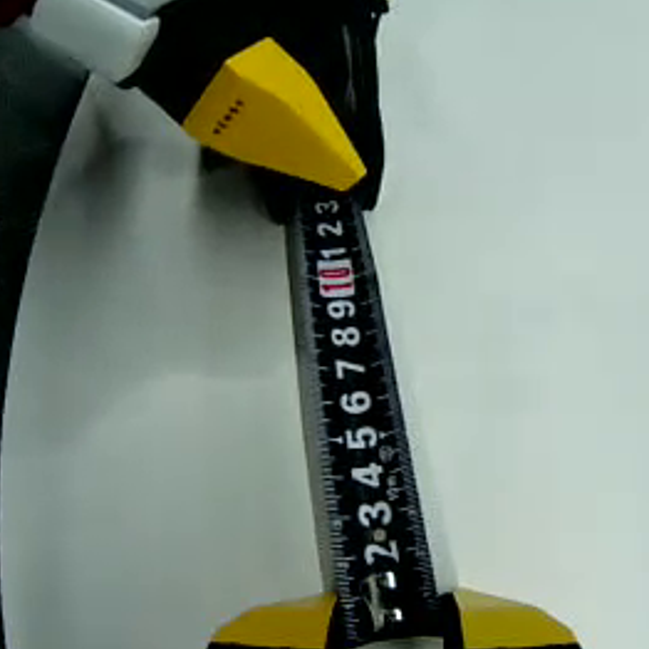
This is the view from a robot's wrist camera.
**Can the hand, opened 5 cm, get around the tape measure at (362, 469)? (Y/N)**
Y.

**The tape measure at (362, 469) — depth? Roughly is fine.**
13 cm.

